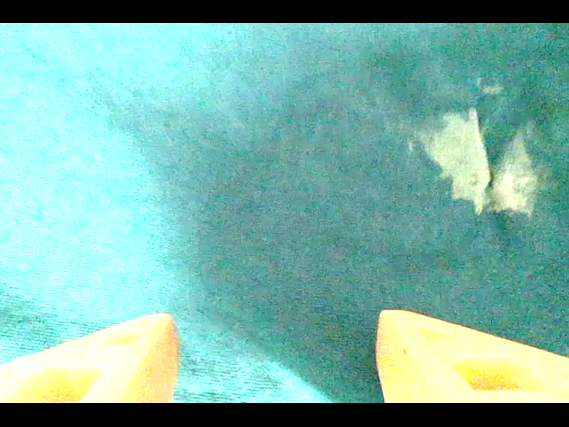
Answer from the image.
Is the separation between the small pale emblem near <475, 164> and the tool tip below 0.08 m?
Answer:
Yep.
